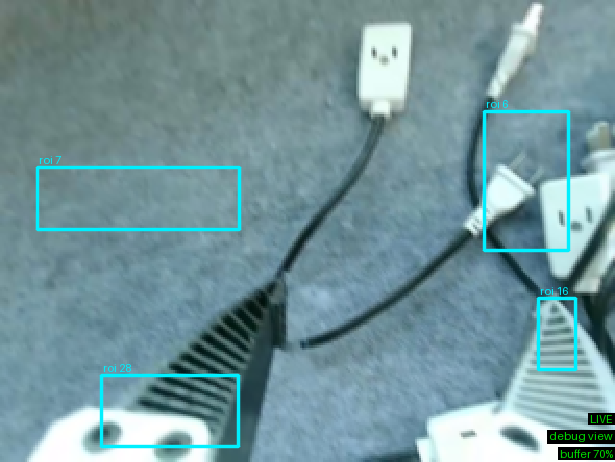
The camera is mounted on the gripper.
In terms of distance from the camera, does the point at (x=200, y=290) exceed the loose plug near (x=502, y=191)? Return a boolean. True
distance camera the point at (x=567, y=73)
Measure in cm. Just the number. 26.2
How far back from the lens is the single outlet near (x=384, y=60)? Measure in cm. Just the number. 26.7
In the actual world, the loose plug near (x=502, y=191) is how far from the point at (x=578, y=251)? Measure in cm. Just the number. 4.8
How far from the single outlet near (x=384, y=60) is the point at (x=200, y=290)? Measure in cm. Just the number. 18.3
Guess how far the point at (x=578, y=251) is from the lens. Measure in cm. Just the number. 21.0
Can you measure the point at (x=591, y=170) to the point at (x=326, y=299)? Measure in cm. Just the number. 15.7
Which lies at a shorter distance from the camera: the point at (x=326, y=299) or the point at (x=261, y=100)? point at (x=326, y=299)
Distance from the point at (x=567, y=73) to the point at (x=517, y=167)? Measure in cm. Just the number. 6.8
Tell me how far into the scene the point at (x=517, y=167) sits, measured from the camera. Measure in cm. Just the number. 25.2
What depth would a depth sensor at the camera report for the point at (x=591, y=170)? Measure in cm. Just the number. 22.8
